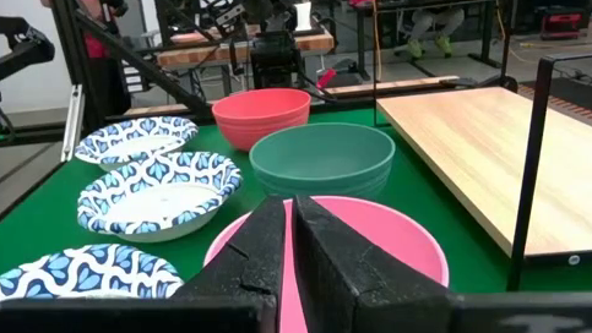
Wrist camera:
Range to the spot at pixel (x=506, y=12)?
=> 4314mm
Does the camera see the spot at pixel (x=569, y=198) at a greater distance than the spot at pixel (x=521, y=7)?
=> no
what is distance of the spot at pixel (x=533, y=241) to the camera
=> 288mm
